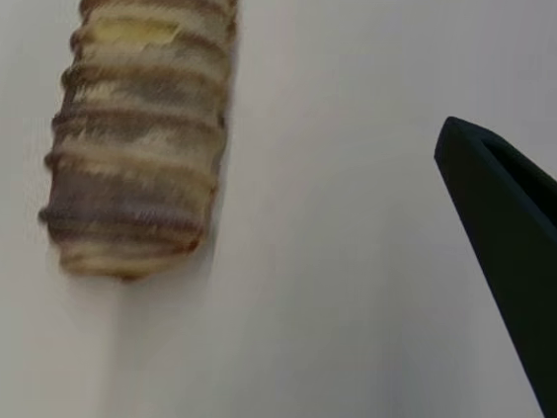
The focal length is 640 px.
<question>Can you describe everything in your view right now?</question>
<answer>A ridged object with brown and tan bands lies on a plain pale surface at the upper left, running out of the top of the frame. At the right edge is a dark, pointed finger that appears to be part of my gripper. The rest of the surface is empty apart from soft shadows.</answer>
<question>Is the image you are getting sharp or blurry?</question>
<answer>It is rather soft and blurry, with little fine detail.</answer>
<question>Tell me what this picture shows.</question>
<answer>It shows a banded, ridged brown and tan object on a pale surface, with a dark gripper finger coming in from the right.</answer>
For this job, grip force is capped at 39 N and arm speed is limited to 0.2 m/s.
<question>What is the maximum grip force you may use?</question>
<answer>My grip force is capped at 39 N.</answer>
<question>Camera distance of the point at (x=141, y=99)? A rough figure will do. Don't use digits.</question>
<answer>Two hundred twenty-nine millimetres.</answer>
